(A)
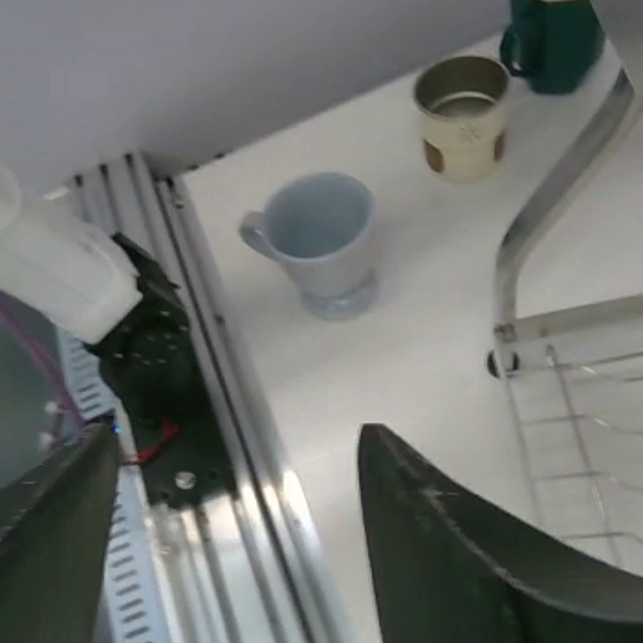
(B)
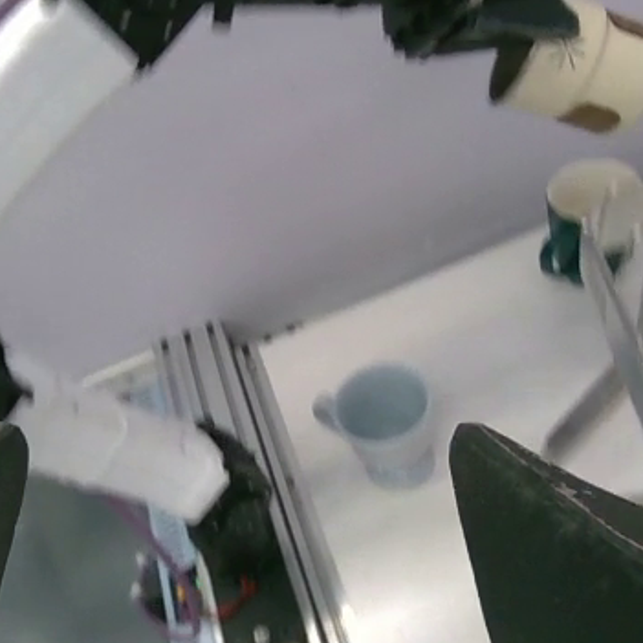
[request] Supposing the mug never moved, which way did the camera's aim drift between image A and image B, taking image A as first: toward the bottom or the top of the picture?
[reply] the top
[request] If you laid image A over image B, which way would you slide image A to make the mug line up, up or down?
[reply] down
